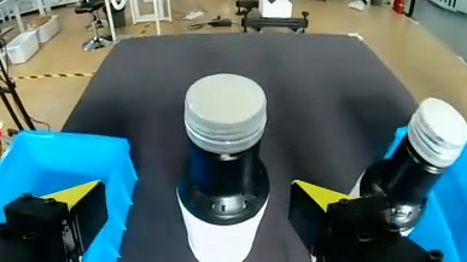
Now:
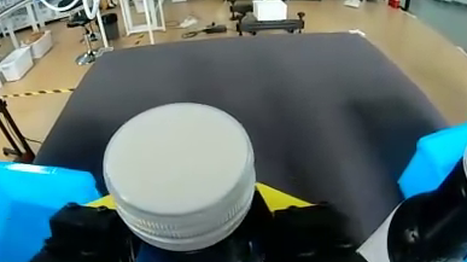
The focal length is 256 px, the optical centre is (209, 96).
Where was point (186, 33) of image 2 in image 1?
[192, 25]
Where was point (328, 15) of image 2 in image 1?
[332, 15]
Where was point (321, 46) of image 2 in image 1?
[321, 46]
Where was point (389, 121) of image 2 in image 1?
[376, 116]
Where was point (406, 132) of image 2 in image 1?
[390, 126]
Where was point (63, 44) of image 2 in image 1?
[69, 29]
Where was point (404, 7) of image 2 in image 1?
[408, 13]
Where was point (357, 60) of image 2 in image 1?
[353, 62]
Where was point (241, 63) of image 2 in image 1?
[248, 57]
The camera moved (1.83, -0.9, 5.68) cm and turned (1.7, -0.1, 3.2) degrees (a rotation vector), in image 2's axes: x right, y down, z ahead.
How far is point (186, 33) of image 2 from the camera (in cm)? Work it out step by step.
Same point in image 1: (192, 25)
Lens distortion: small
Corrected for the turn = (192, 25) rotated by (-1.7, 0.1, -3.2) degrees = (189, 34)
Parallax in x = 189 - 186 = 3 px, too small to triangulate
Depth by eye ~ 263.1 cm
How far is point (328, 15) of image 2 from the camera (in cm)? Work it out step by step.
Same point in image 1: (332, 15)
Lens distortion: too large to triangulate
Depth by eye ~ 285.2 cm
